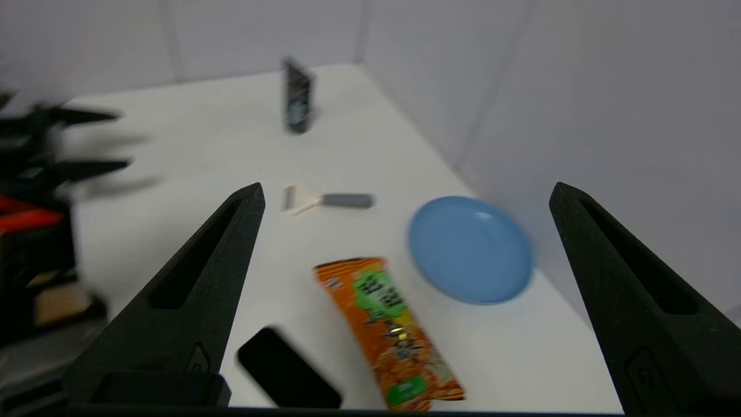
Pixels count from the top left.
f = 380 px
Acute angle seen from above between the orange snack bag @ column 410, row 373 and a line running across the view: 61 deg
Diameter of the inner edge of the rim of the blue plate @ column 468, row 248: 18.4 cm
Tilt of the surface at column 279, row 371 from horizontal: 2 deg
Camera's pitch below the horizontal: 48 deg
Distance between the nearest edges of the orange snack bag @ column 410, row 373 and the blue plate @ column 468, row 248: 6.0 cm
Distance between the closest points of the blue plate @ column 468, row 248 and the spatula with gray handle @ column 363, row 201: 6.9 cm
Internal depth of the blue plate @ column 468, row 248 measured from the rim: 1.7 cm
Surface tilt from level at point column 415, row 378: 9 deg
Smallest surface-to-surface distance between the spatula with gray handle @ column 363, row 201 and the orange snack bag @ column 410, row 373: 11.0 cm
